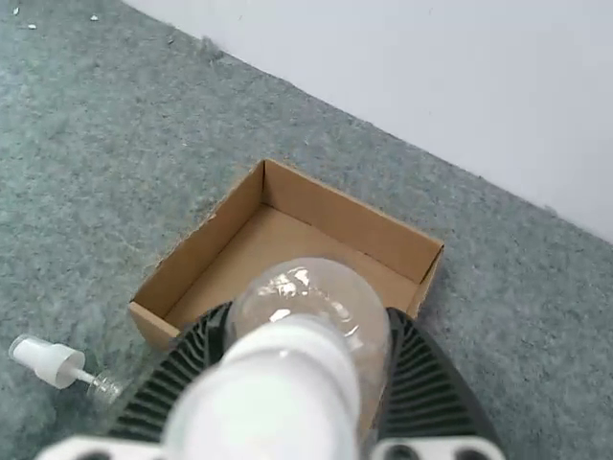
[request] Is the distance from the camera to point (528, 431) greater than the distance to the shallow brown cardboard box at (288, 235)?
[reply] no
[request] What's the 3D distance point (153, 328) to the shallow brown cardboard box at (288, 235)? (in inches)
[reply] Somewhere around 5.6 inches.
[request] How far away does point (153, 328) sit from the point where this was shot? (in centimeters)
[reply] Depth: 26.3 centimeters.
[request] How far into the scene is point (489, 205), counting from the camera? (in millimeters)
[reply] 403 millimeters.
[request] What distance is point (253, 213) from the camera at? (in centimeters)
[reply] Somewhere near 37.6 centimeters.
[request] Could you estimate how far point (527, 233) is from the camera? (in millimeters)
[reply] It's about 386 millimeters away.
